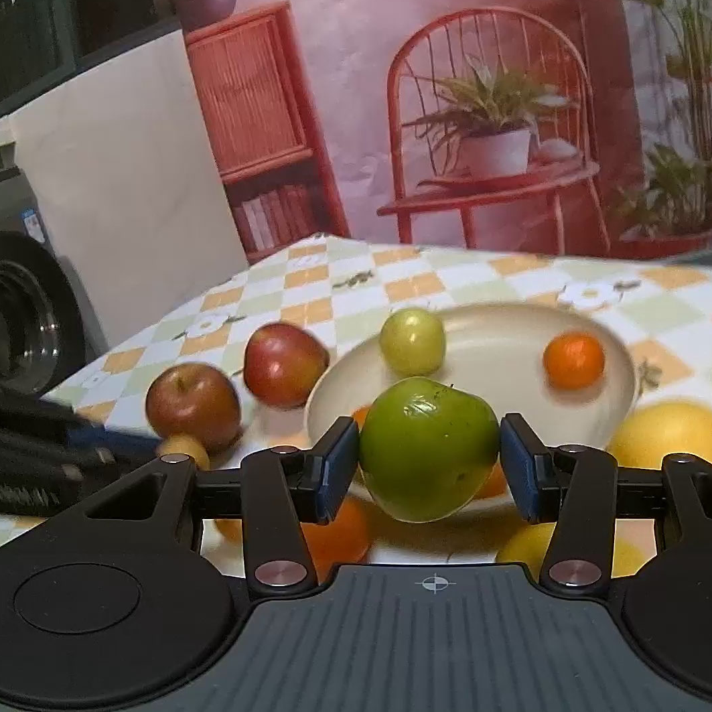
- Is the green apple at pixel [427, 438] too broad to fit between fingers with a 4 inches opening? Write 1 for yes and 0 for no.
= 0
- For the green apple to reach the beige plate at pixel [498, 344], which depth direction relative to the camera is needed: farther or closer?
= farther
- Left or right: in which direction does the beige plate at pixel [498, 344] need to move to be horizontally centred, with the camera kept still?
= left
